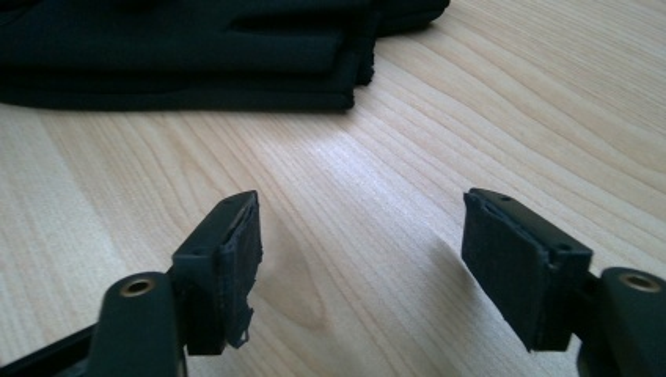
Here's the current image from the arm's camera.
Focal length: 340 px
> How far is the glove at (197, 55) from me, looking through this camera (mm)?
Its depth is about 133 mm.
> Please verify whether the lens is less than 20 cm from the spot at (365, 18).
yes
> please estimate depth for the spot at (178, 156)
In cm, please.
Depth: 13.1 cm.
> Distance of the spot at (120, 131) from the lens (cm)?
Around 13.8 cm.
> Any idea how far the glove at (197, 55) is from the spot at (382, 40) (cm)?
They're about 8.4 cm apart.
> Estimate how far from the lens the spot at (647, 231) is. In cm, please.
11.3 cm or so.
